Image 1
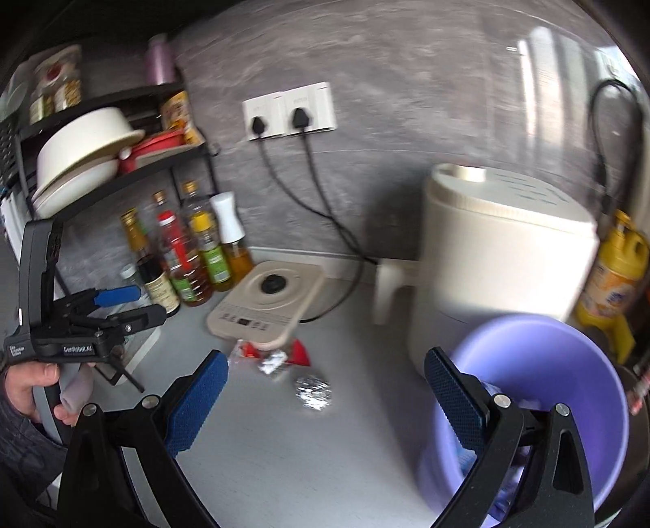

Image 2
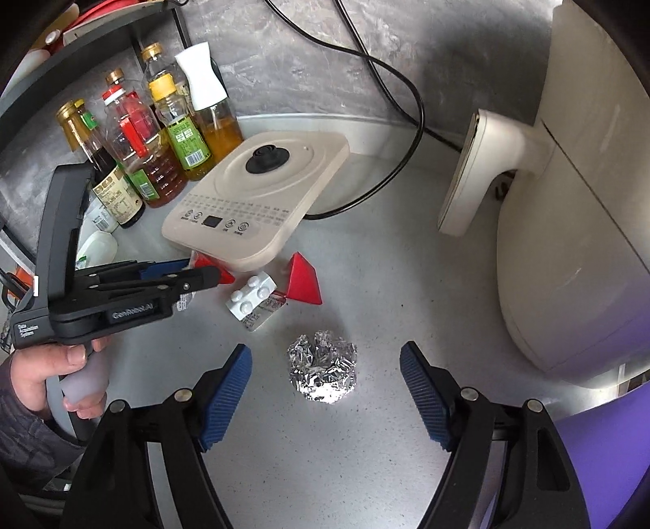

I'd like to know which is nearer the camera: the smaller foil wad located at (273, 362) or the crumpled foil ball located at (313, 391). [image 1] crumpled foil ball
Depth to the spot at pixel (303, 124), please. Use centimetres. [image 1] 36.2
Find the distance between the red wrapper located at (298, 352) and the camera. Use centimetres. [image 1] 35.7
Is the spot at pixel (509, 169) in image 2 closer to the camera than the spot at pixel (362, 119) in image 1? Yes.
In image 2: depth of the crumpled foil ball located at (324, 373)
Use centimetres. 13.6
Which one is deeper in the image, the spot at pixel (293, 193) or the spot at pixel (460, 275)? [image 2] spot at pixel (293, 193)
